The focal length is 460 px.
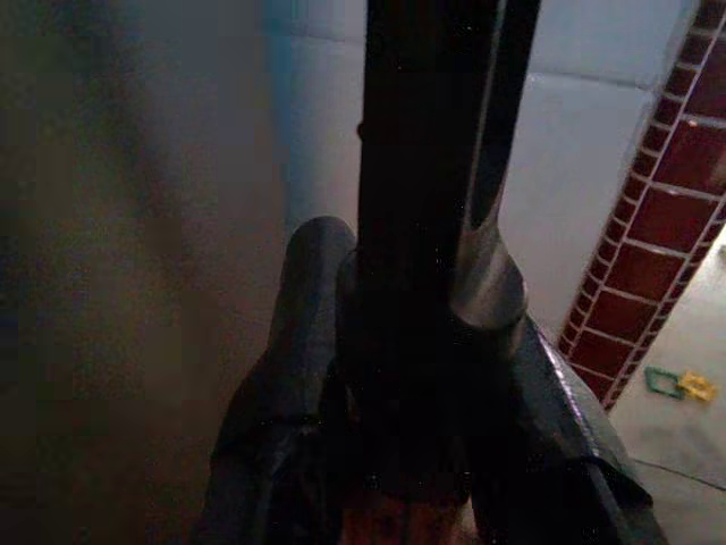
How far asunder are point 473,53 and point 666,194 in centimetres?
31.3

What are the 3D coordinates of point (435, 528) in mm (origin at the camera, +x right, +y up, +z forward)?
(11, -41, 74)

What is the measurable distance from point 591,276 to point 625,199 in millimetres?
72

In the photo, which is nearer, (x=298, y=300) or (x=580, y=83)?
(x=298, y=300)

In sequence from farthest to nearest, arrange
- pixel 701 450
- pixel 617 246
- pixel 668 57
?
pixel 701 450 > pixel 617 246 > pixel 668 57

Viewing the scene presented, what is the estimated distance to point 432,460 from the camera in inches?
2.75

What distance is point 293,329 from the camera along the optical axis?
2.75 inches

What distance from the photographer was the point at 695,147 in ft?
0.948

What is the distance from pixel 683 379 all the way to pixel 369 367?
1.193 meters

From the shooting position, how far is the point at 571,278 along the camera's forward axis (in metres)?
0.383

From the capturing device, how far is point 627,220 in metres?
0.335

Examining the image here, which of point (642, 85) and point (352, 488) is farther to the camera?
point (642, 85)

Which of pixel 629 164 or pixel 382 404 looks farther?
pixel 629 164

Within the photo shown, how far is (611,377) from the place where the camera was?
416 mm

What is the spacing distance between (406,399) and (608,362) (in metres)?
0.408

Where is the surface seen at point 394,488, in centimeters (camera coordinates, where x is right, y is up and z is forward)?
(0.4, -3.4, 7.2)

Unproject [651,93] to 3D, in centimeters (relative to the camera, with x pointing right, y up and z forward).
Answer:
(17.6, 10.9, 28.5)

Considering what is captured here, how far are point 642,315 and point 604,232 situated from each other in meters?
0.078

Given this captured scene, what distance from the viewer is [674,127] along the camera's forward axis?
289 millimetres

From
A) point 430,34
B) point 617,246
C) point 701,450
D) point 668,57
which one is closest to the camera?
point 430,34

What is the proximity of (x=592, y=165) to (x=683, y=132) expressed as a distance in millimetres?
55

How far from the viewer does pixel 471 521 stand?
0.069 meters

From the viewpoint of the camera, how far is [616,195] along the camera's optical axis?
12.88 inches
